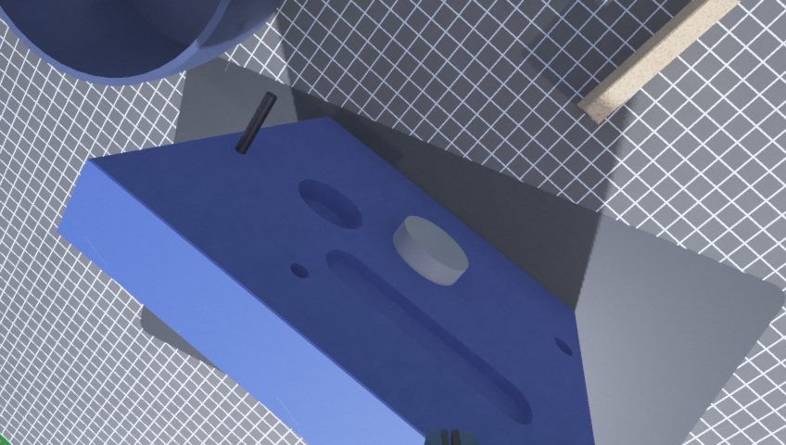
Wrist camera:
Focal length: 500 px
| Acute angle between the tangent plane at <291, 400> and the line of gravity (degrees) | 90 |
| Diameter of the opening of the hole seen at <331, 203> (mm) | 34 |
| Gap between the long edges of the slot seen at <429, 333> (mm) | 21 |
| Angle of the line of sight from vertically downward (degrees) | 22 |
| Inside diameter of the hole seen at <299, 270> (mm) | 7 |
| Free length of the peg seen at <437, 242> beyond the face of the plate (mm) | 10 |
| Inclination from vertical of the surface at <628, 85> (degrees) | 90 |
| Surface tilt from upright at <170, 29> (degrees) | 90 |
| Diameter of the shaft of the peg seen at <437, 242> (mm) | 37 |
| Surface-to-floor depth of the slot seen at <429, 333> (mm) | 5 |
